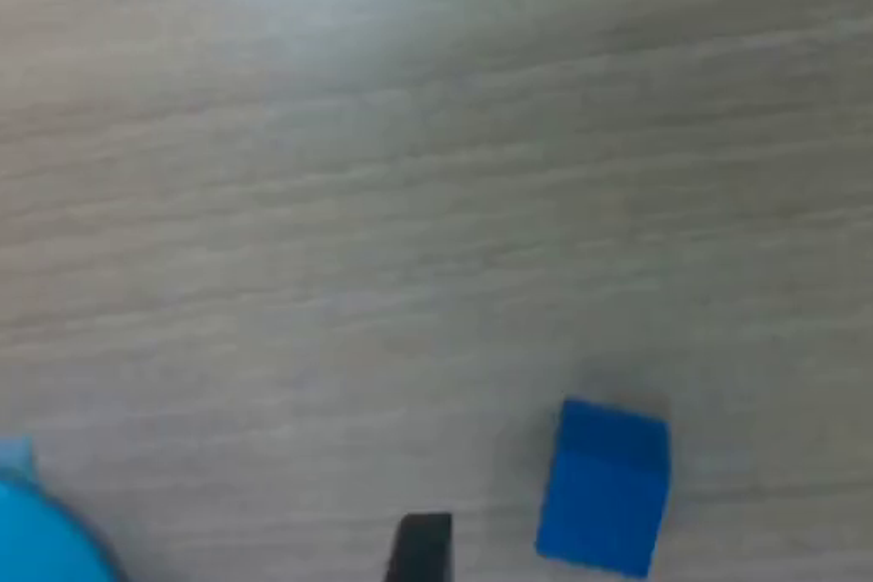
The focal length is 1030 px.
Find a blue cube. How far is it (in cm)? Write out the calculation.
Location: (609, 481)
Opposite edges: (550, 477), (664, 500)
Span in pixels = sqrt((664 - 550)^2 + (500 - 477)^2) = 116 px
Actual span ≈ 2.5 cm
Depth = focal length * actual span / span in pixels = 1030 * 2.5 / 116 = 22.2 cm
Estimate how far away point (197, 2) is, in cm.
24.0
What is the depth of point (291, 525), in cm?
26.0
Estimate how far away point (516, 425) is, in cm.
25.0
